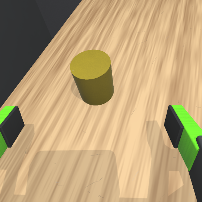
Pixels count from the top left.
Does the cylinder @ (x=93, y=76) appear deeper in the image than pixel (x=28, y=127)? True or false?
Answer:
False
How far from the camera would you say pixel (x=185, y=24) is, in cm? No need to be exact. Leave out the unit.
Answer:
21
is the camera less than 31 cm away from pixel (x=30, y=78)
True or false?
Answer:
True
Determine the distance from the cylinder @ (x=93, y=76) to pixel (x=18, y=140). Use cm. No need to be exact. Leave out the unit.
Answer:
9
